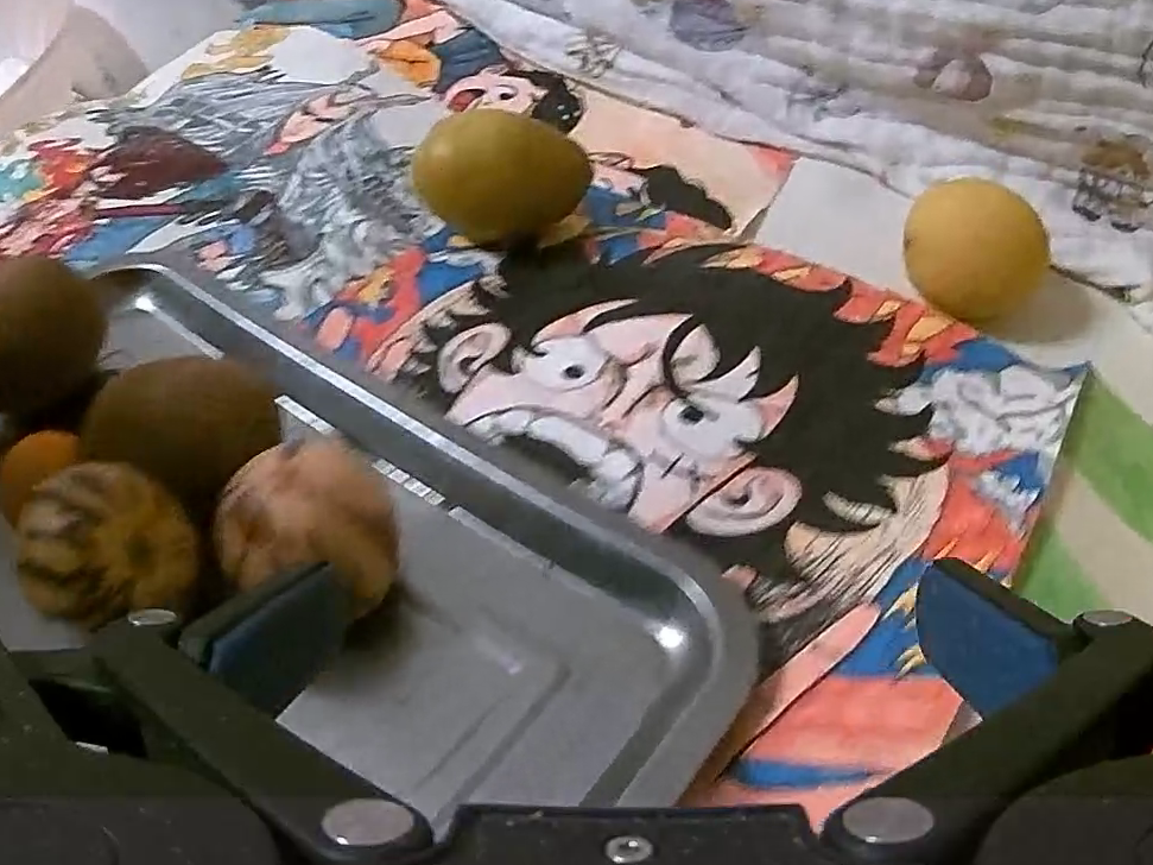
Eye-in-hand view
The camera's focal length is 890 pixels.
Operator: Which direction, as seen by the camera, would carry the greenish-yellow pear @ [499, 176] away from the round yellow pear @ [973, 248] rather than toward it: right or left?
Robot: Left.
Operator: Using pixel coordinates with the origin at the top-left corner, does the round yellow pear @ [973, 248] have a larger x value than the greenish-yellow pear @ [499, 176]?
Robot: Yes.
